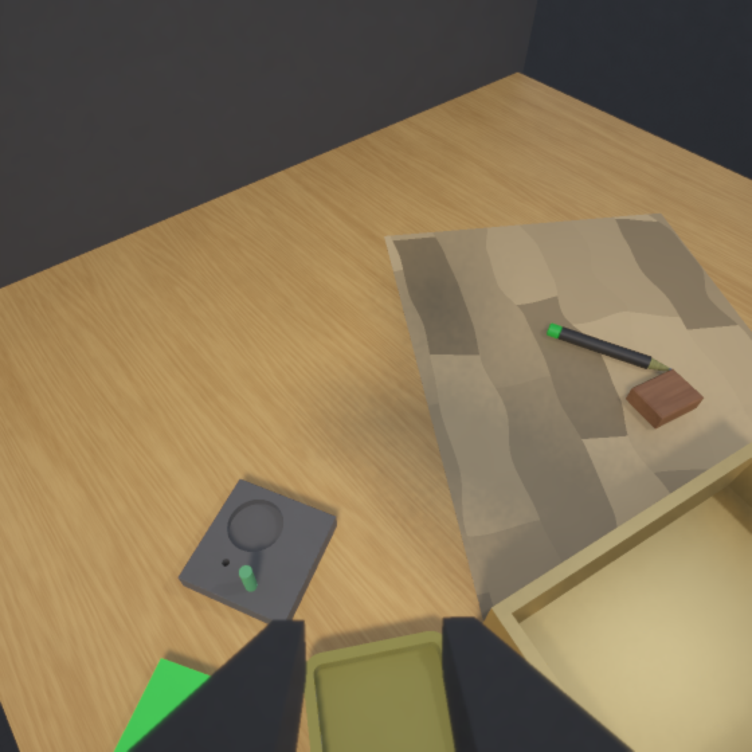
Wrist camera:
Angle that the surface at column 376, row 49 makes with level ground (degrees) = 90
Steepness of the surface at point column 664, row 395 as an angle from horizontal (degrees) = 0
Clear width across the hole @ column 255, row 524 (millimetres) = 36
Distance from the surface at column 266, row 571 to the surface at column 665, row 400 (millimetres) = 318
